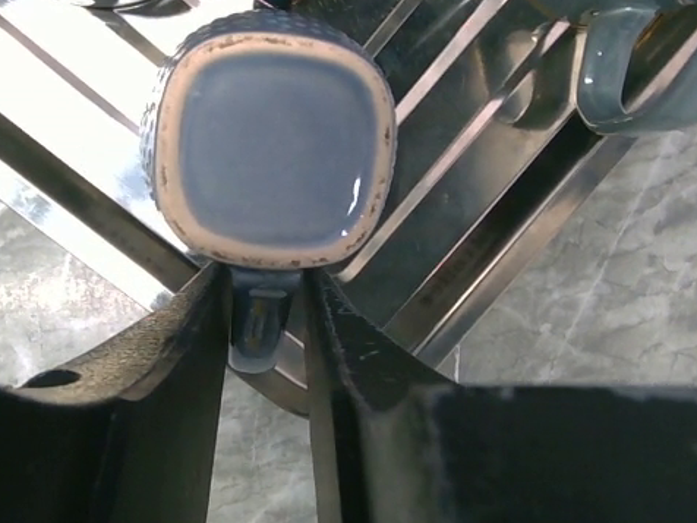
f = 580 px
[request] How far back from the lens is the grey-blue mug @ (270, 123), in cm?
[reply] 10 cm.
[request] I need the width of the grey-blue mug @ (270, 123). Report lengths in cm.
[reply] 5 cm.
